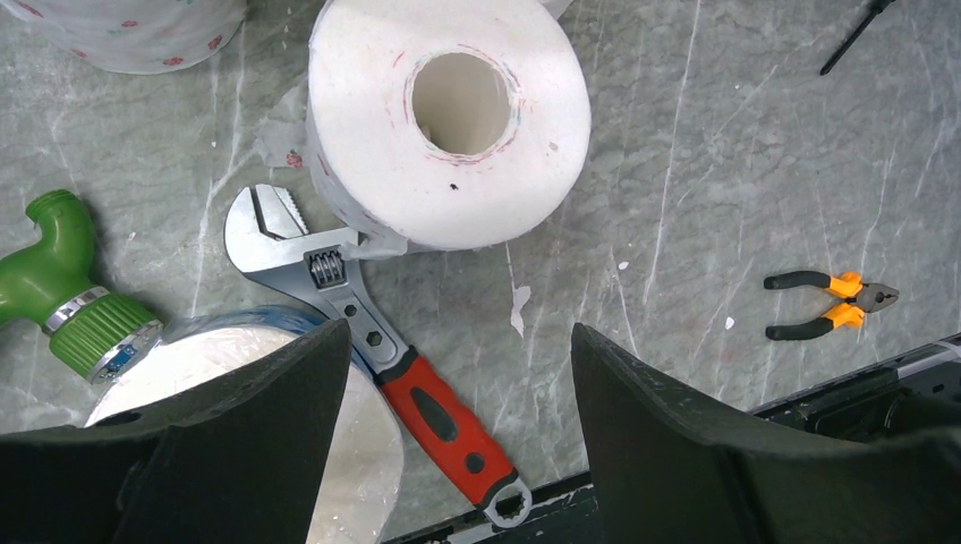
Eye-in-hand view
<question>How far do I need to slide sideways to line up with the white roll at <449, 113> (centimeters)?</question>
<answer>left: 0.6</answer>
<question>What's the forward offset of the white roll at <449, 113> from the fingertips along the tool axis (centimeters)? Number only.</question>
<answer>8.6</answer>
